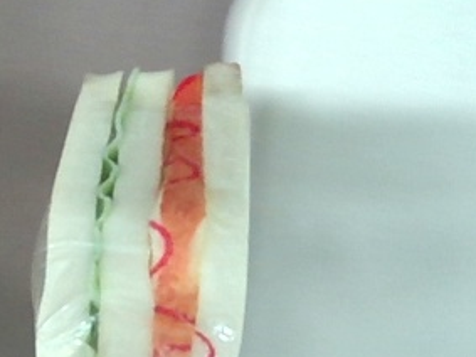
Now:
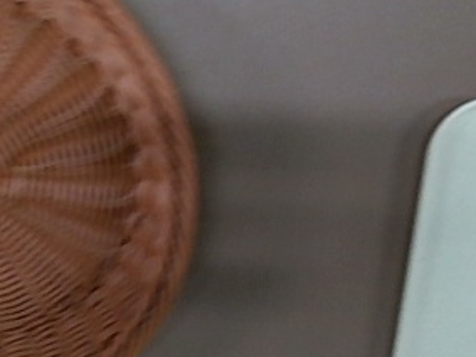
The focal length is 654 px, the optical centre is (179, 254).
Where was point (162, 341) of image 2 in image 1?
out of view
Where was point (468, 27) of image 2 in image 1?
out of view
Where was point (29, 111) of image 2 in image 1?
out of view
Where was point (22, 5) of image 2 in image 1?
out of view
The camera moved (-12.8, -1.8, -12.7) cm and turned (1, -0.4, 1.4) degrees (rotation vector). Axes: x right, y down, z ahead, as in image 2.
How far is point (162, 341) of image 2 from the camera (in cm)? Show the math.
Match in image 1: out of view, so can't triangulate
Estimated depth ≈ 44.2 cm
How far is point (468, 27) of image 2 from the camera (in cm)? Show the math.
Match in image 1: out of view, so can't triangulate
Estimated depth ≈ 36.1 cm
